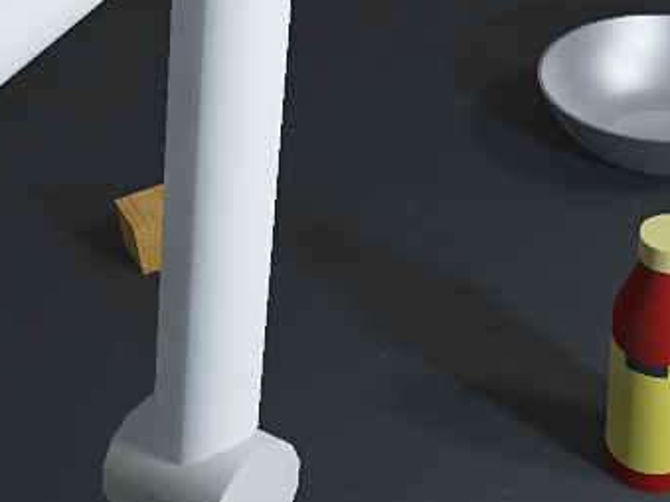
Tell me which of the bottle at <659, 360> and the point at <560, 70> is more distant from the lens.
=> point at <560, 70>
Which of these is closer to the viewer: the point at <319, 224> or the point at <657, 344>?
=> point at <657, 344>
Is the point at <309, 354> less than 60 in out from the lens?
=> yes
Quick one: the point at <135, 68> or the point at <358, 303>, which is farther out from the camera?
=> point at <135, 68>
How far off is the point at <8, 459> from whoever took this picture? Measure in inches. Number only.
=> 28.3
